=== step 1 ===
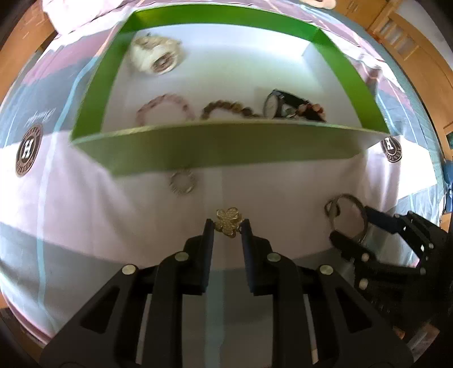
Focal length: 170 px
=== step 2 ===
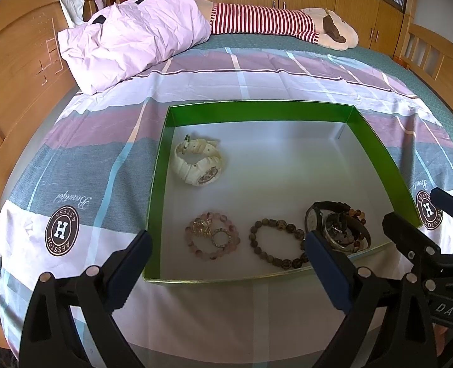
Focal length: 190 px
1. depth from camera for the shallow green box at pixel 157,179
17.6 cm
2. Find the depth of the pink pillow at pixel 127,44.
39.9 cm
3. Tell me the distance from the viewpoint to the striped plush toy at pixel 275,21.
66.4 cm
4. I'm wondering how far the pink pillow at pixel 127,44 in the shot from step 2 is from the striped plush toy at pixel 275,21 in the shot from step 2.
69.7 cm
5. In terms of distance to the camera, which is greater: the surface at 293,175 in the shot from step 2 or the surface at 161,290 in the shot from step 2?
the surface at 293,175 in the shot from step 2
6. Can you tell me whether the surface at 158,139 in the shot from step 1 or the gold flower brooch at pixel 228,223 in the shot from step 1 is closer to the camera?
the surface at 158,139 in the shot from step 1
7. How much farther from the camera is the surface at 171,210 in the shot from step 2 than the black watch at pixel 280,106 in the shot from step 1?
7.8 cm
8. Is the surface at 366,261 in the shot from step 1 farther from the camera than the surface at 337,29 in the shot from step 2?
no
